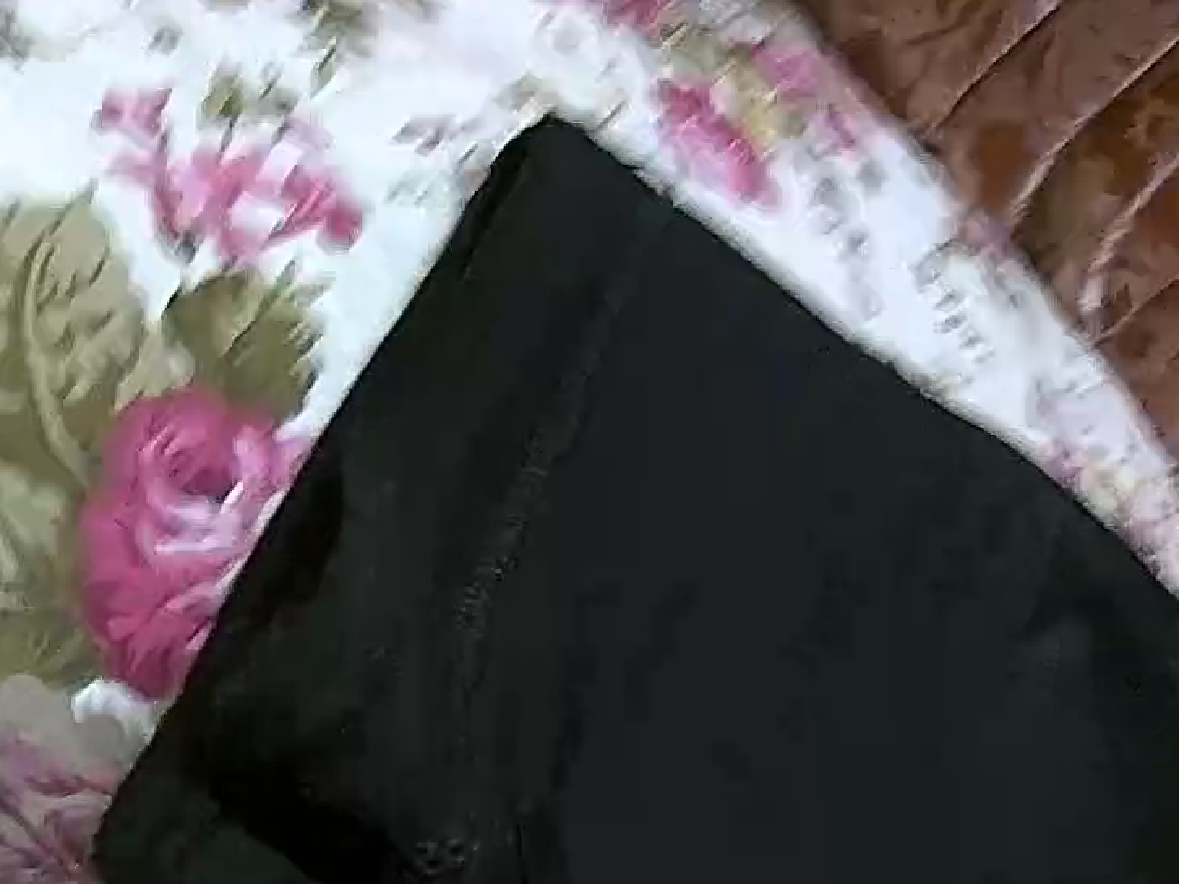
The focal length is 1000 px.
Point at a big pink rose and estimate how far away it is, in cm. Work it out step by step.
Location: (188, 482)
Opposite edges: (90, 495), (236, 573)
Apparent size = sqrt((236 - 90)^2 + (573 - 495)^2) = 166 px
Actual size: about 2.5 cm
Distance from the camera = focal length * actual size / apparent size = 1000 * 2.5 / 166 = 15.1 cm
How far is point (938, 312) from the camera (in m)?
0.359
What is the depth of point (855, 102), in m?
0.431
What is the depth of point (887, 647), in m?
0.202
